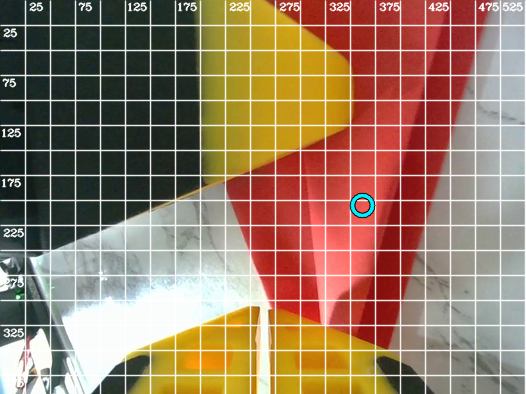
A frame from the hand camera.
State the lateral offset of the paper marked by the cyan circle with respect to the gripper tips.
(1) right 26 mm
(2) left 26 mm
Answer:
(1) right 26 mm
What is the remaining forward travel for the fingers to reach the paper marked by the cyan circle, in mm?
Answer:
9 mm
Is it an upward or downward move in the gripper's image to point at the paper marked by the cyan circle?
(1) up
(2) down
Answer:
(1) up
